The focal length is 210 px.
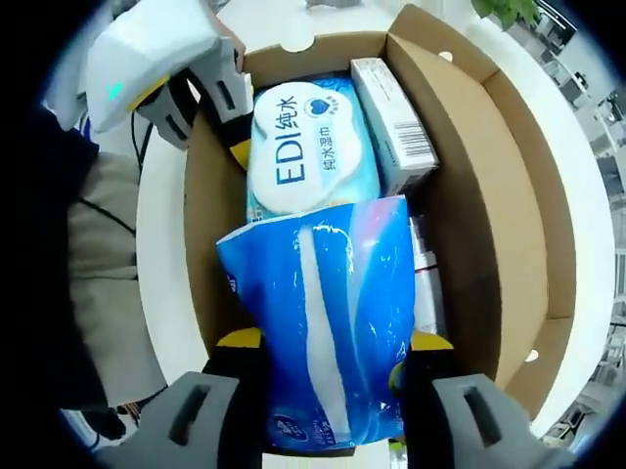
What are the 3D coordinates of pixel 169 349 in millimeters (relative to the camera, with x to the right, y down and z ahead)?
(-198, 137, 169)

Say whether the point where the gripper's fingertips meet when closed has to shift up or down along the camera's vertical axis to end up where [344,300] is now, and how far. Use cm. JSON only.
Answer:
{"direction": "up", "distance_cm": 3.2}

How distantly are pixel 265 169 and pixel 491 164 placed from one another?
13.7 cm

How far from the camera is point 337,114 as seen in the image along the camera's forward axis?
0.403ft

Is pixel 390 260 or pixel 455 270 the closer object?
pixel 390 260

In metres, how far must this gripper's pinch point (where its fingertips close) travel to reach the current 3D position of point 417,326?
0.05

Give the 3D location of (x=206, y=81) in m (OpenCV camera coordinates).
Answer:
(-0.081, -0.104, 0.087)

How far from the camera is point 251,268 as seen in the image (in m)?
0.09

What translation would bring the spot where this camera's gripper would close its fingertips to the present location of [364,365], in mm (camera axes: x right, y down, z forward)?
(3, -4, -57)

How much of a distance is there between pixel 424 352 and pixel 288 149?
0.14 metres

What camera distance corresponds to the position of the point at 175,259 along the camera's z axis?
18.1 centimetres

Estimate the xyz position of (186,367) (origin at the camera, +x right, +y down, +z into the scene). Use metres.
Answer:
(-0.172, 0.155, 0.165)

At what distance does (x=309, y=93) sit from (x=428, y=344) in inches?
6.98

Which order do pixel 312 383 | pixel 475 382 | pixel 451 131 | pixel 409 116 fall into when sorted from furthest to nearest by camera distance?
pixel 409 116 → pixel 451 131 → pixel 312 383 → pixel 475 382

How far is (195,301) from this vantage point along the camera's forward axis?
0.09 meters

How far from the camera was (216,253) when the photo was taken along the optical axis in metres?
0.12

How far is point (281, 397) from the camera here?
7.0 cm

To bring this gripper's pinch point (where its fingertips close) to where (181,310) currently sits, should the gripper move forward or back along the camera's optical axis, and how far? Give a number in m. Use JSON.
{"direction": "forward", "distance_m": 0.046}

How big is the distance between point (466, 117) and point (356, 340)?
137mm

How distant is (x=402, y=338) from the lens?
0.253ft

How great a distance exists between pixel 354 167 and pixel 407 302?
82 mm

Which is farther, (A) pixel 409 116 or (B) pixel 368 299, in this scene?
(A) pixel 409 116

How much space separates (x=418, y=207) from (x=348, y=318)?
111 millimetres

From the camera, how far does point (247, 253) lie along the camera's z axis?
8.7cm

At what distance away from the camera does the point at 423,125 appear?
0.379 ft

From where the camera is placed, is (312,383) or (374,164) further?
(374,164)

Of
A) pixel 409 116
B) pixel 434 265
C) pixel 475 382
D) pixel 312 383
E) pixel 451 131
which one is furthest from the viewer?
pixel 434 265
